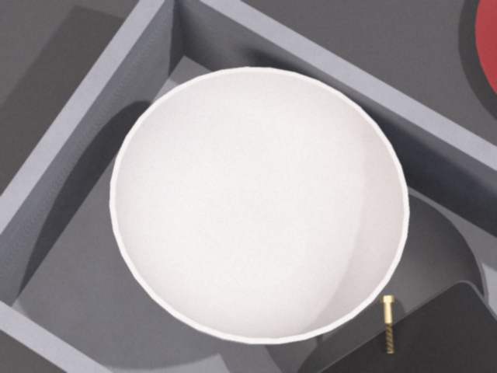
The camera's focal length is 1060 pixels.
From the image, the width of the bowl located at 258,206 is estimated at 18.5 cm.
The camera is separated from the bolt by 67.9 cm.
The bowl located at 258,206 and the bolt located at 387,319 are 11.9 cm apart.
